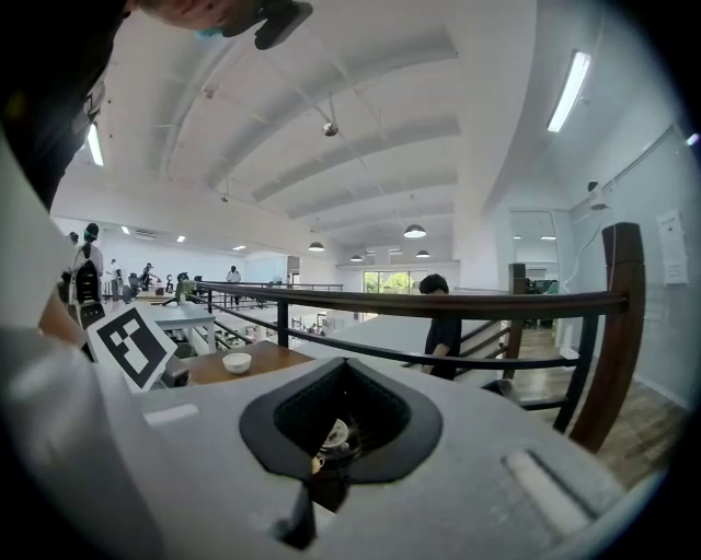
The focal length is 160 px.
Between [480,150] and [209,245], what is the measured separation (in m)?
7.039

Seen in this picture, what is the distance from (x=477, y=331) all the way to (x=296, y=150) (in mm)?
4443

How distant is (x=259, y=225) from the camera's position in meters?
4.924

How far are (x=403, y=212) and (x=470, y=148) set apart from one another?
3318 millimetres

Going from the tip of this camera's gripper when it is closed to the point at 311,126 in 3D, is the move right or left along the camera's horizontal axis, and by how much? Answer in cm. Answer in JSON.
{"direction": "left", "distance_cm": 64.3}

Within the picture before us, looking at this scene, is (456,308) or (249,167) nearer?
(456,308)

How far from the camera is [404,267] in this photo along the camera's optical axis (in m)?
5.990

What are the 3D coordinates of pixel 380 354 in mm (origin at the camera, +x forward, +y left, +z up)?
(618, -133, -318)

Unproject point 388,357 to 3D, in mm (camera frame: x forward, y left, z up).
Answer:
(601, -160, -320)

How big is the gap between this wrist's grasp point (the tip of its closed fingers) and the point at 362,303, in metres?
0.545

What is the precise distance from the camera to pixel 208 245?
447.8 cm

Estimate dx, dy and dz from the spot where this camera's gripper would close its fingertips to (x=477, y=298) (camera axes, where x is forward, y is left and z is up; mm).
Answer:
(346, -427, -19)

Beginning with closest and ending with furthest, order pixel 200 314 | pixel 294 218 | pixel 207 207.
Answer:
1. pixel 200 314
2. pixel 207 207
3. pixel 294 218

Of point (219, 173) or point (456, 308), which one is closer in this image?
point (456, 308)

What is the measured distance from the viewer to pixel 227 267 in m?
4.939

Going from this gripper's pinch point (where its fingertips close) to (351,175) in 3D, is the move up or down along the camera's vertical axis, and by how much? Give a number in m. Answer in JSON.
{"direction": "up", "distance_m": 2.593}

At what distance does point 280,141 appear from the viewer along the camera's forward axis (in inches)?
103.35

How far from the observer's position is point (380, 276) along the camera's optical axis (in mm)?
6079

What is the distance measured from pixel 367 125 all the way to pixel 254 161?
2590 mm

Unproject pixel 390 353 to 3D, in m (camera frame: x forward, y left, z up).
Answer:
(0.602, -0.169, -0.307)

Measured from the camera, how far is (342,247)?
6.769 meters

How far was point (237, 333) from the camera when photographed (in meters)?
1.212

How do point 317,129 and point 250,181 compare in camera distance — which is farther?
point 250,181

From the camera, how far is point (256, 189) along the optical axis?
168.03 inches

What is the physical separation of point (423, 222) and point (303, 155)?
4.484 meters

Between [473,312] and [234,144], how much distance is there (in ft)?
14.142

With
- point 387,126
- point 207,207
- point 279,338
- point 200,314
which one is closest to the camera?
point 279,338
